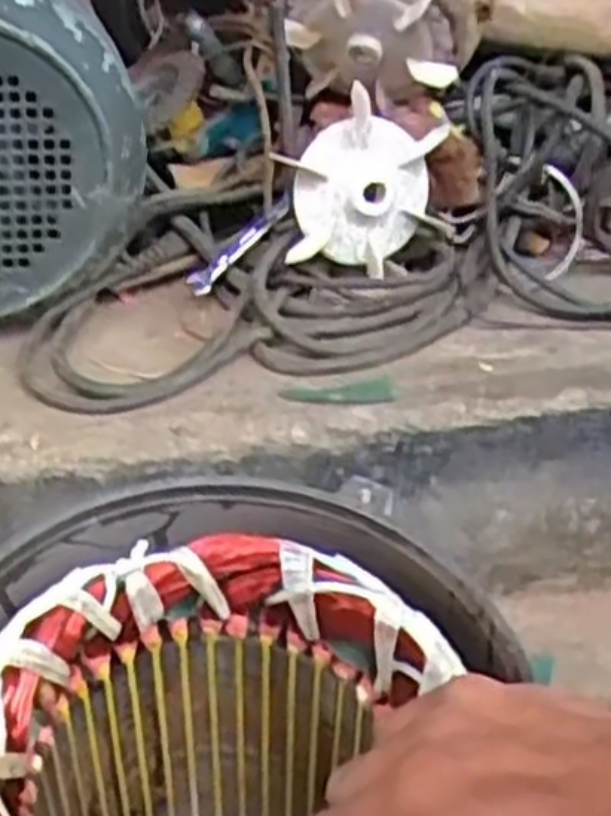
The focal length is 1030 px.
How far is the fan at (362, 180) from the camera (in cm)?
69.4
